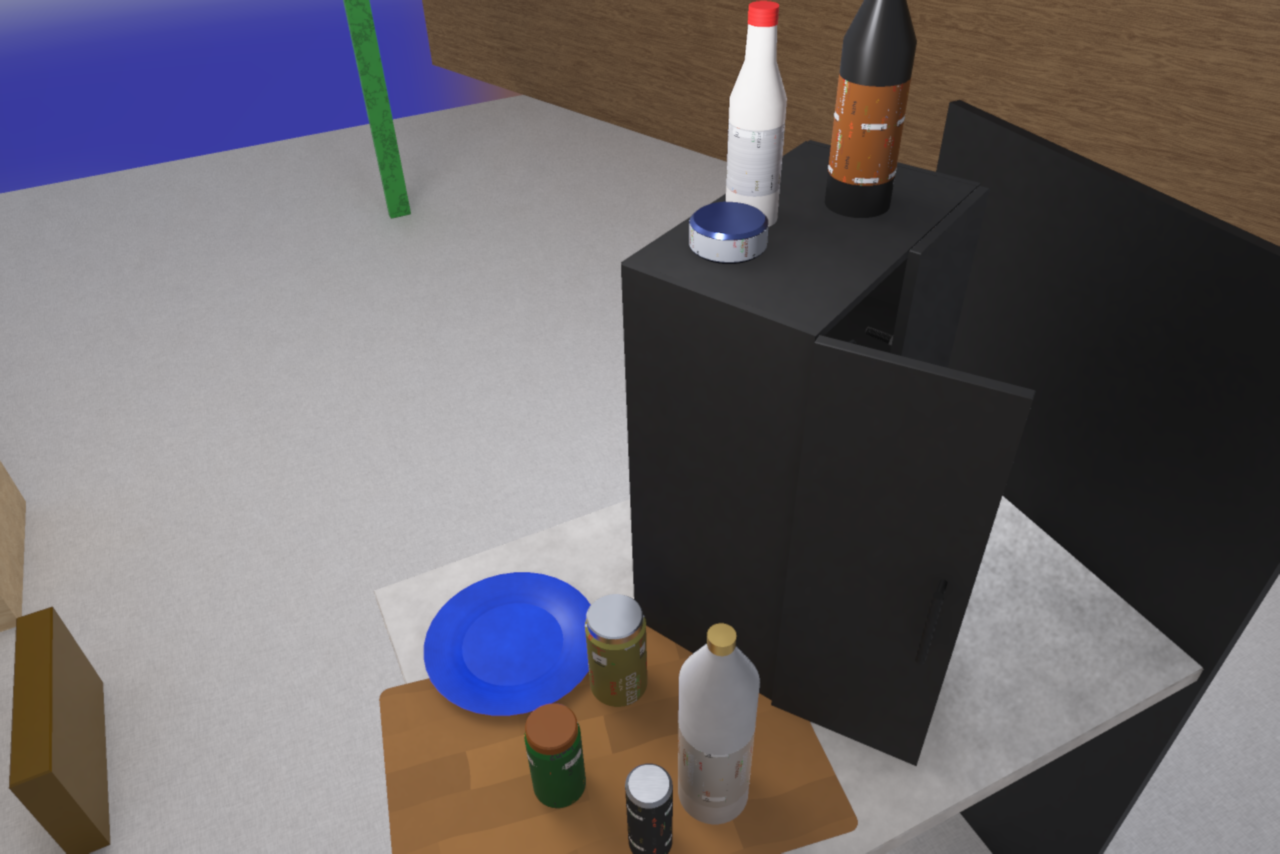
How far away from the viewer does the jar at pixel column 555, row 755 sit in cm?
106.3
Along the viewing direction, how far away is the plate at pixel column 508, row 643 in cm?
132.8
For this image, determine the depth of the can at pixel column 728, row 232. (in cm)
96.2
